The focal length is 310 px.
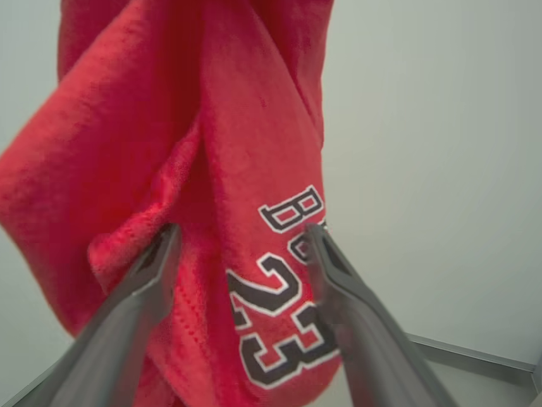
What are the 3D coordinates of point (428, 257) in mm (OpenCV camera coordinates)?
(331, 116, 687)

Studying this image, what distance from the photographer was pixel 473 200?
0.628m

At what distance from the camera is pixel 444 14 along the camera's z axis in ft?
1.815

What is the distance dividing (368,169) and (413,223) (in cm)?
14.6

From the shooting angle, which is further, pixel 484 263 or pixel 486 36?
pixel 484 263

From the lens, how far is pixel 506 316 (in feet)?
2.176

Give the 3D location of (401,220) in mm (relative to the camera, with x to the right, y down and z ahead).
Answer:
(273, 37, 684)

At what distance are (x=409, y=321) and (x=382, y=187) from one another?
325mm

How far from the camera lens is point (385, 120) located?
640mm

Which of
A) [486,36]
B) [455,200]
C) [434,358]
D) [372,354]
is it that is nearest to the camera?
[372,354]

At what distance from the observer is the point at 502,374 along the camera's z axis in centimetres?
71.1

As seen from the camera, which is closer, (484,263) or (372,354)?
(372,354)

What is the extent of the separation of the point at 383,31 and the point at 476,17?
138 millimetres

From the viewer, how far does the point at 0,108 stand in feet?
1.662

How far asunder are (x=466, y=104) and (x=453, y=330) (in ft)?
1.559

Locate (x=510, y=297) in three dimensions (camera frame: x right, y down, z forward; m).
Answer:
(0.479, 0.188, 0.651)

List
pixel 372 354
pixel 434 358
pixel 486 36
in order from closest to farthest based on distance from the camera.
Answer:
pixel 372 354 → pixel 486 36 → pixel 434 358

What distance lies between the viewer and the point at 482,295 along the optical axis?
67.0 cm

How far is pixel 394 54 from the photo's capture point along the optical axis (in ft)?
1.959

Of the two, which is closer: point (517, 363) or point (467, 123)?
point (467, 123)

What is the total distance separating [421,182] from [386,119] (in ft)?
0.467

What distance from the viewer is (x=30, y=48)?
0.531 m

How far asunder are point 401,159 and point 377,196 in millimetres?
86
